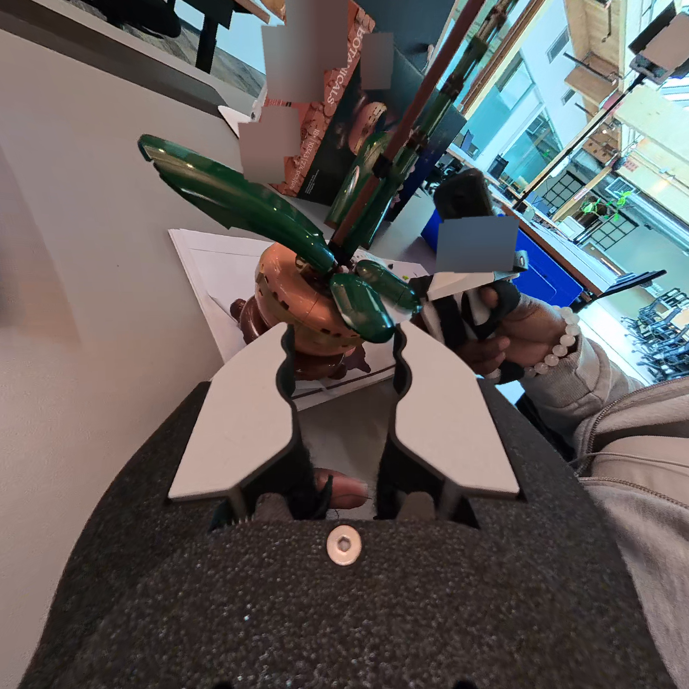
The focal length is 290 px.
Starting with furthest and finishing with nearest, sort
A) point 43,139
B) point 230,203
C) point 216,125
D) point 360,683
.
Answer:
point 216,125 → point 43,139 → point 230,203 → point 360,683

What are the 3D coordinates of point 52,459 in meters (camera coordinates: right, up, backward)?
(-0.118, -0.046, -0.117)

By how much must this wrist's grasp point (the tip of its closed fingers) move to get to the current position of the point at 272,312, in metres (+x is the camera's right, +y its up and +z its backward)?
(-0.040, 0.009, -0.018)

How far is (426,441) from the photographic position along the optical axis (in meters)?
0.07

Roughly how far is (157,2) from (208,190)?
2213 mm

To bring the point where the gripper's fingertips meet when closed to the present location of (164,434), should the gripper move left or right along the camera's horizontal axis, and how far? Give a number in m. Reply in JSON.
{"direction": "left", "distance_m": 0.047}

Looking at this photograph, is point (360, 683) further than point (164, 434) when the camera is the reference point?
No

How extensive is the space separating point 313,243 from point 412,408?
9.7cm

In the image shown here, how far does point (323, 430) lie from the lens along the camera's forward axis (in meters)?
0.19

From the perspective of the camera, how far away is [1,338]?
0.13 m

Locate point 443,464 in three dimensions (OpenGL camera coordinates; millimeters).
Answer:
(23, -28, -67)

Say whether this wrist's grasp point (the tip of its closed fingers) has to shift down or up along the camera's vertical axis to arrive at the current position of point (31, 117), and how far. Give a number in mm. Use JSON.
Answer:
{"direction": "up", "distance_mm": 170}

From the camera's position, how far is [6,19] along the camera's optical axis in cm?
29.3

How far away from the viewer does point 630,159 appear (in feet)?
16.01

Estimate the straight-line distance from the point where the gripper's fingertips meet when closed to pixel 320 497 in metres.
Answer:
0.10

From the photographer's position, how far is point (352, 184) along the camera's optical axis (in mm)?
155

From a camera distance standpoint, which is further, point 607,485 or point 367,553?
point 607,485

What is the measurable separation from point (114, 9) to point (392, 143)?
2.20 m

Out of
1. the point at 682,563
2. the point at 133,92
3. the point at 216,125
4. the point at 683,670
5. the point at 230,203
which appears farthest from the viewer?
the point at 216,125

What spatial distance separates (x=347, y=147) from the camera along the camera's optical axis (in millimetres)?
379

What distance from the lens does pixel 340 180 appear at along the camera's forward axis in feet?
1.36

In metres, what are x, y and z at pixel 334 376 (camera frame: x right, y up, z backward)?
(-0.007, -0.024, -0.218)

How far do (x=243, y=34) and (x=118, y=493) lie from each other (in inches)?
198.88

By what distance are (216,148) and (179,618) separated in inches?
17.94

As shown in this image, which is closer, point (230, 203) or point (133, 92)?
point (230, 203)

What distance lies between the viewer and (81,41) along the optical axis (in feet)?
1.15

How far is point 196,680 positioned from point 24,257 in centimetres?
22.0
